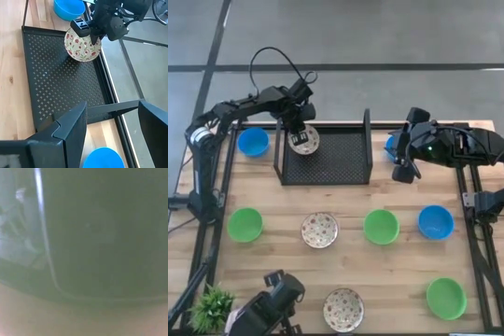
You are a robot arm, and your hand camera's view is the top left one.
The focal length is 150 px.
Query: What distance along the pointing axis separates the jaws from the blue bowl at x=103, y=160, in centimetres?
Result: 19.7 cm.
